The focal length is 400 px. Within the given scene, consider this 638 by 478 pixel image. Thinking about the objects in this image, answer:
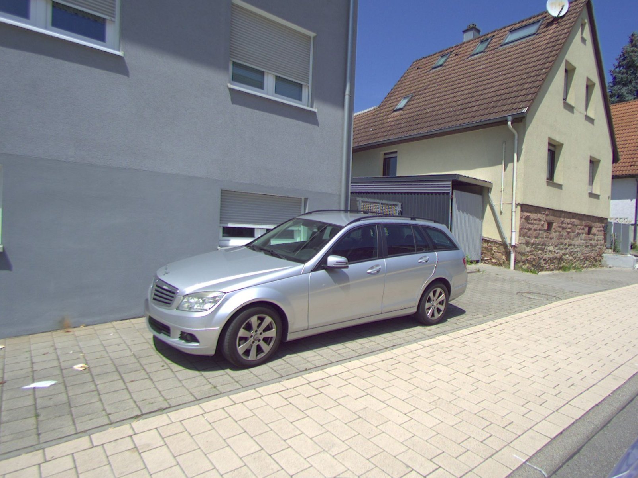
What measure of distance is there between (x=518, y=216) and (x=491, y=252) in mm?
1397

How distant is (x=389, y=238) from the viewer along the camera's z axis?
6044 millimetres

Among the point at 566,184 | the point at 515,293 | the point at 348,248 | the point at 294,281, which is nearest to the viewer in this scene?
the point at 294,281

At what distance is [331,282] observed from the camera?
4.33 m

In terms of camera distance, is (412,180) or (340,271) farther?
(412,180)

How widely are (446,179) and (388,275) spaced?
24.7ft

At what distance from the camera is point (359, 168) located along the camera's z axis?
56.8 ft

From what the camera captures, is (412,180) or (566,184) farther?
(566,184)

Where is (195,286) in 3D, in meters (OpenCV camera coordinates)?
(-1.16, 0.43, 3.81)

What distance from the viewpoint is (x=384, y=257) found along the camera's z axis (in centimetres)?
481

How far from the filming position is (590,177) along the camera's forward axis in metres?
14.6

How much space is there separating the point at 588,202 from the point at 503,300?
10.4 meters

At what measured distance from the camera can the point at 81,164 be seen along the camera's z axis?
15.8 feet

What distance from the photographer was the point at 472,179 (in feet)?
37.6

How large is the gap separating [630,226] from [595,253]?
17.2ft

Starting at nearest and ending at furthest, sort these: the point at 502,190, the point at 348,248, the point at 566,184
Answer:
the point at 348,248 < the point at 502,190 < the point at 566,184

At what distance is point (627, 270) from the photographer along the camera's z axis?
46.2ft

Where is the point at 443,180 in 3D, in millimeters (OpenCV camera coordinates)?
(3671, -1653, 11447)

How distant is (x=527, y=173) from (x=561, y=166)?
2724 mm

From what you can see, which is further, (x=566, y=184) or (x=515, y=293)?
(x=566, y=184)

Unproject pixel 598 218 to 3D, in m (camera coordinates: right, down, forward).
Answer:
(11.30, -0.80, 15.45)

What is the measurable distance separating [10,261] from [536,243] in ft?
41.9

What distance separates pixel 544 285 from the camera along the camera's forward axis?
8.88 meters
